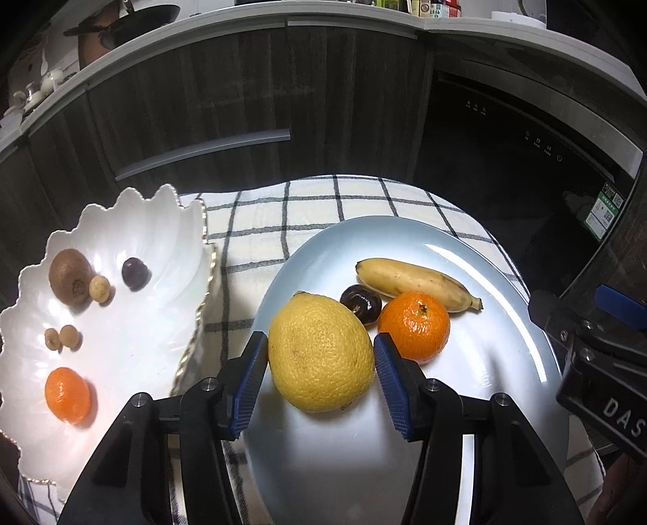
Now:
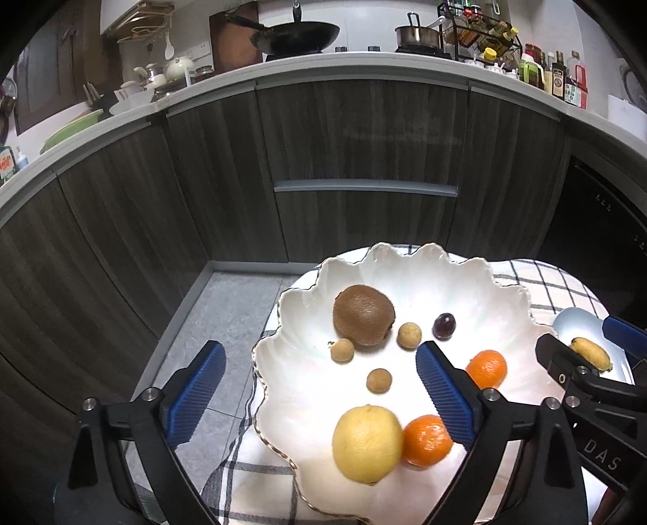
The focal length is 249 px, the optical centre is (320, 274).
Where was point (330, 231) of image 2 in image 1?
hidden
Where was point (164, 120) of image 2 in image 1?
[28, 140]
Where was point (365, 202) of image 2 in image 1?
[195, 169]
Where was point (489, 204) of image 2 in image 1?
[332, 140]
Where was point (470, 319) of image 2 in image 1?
[169, 261]
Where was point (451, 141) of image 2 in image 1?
[271, 83]
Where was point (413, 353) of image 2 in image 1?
[107, 310]
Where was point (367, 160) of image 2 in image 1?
[187, 127]
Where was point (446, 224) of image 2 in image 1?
[286, 172]
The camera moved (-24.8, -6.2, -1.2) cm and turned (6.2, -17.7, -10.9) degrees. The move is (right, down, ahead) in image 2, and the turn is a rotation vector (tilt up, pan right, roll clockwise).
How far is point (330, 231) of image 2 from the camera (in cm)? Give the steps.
Same point in image 1: hidden, so can't triangulate
Depth ≈ 85.7 cm
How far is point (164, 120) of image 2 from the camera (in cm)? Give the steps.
Same point in image 1: (28, 140)
Lens distortion: too large to triangulate
Depth ≈ 61.3 cm
